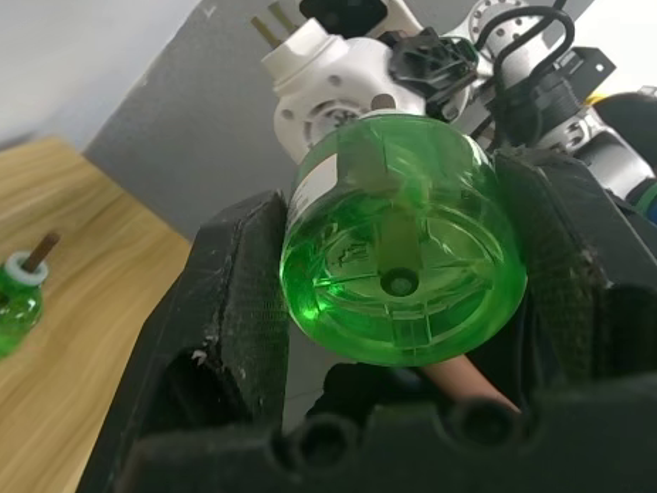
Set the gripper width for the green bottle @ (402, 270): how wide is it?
41 millimetres.
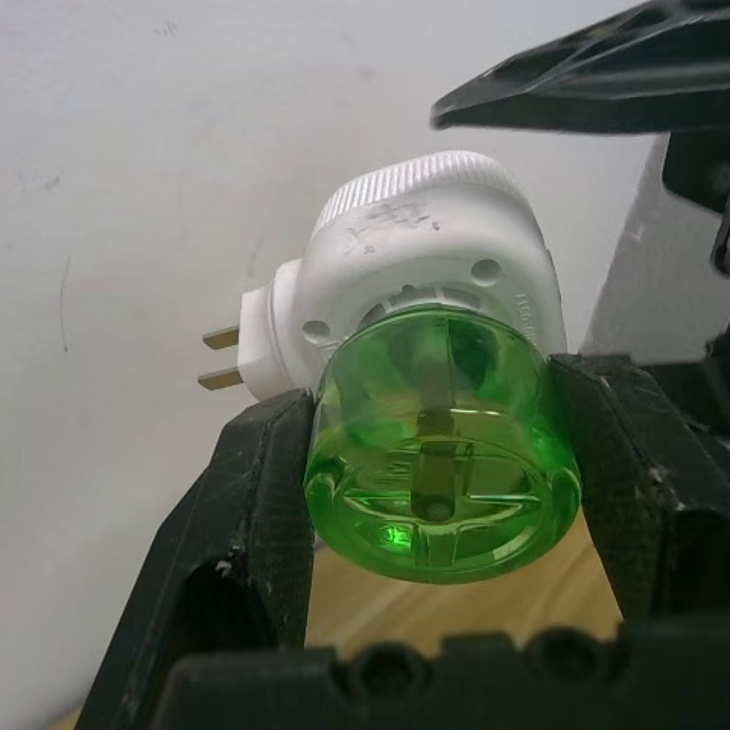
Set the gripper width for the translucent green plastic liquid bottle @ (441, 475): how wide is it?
40 millimetres.
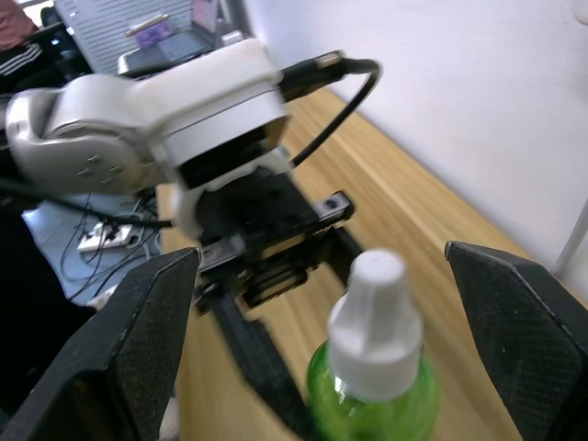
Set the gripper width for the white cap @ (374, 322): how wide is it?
25 millimetres.
